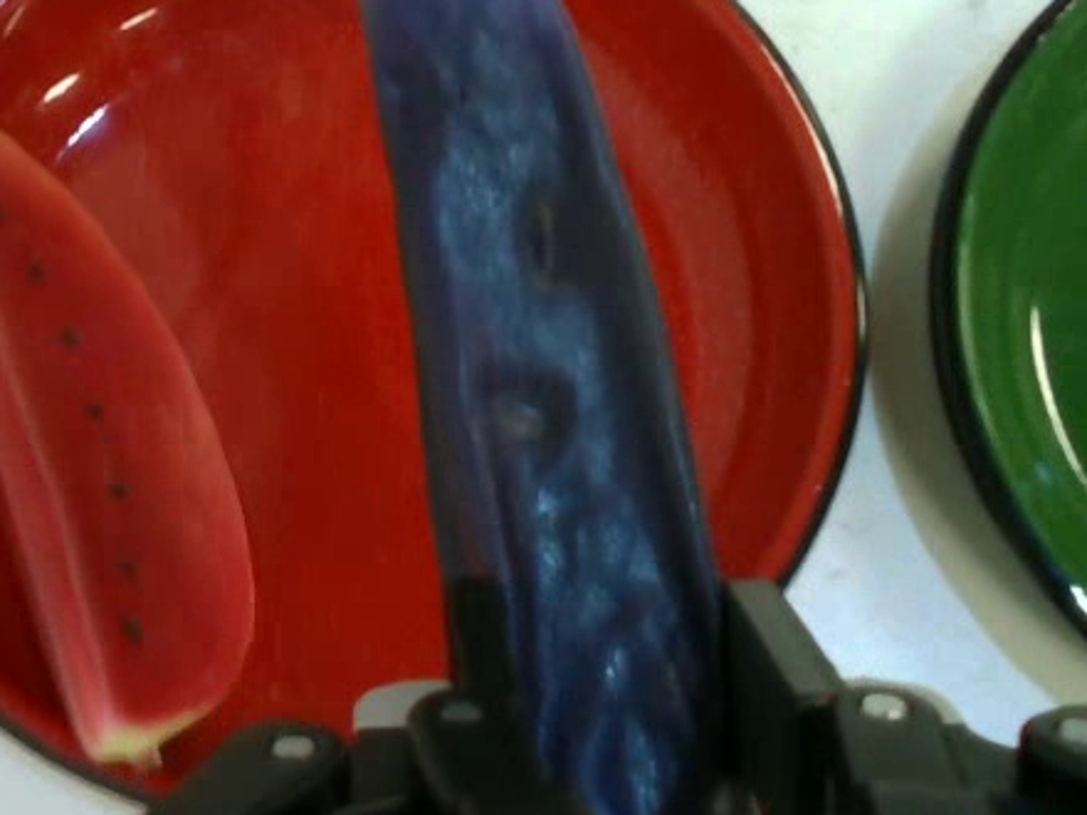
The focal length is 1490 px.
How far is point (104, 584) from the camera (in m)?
0.294
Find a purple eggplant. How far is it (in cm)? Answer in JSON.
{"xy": [539, 356], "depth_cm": 17.8}
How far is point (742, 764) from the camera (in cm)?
16.5
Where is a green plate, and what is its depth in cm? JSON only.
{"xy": [1061, 285], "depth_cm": 36.4}
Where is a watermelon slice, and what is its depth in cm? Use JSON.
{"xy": [70, 458], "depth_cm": 30.2}
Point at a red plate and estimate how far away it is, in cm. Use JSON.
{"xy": [292, 186], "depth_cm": 39.2}
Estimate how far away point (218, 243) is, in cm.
38.9
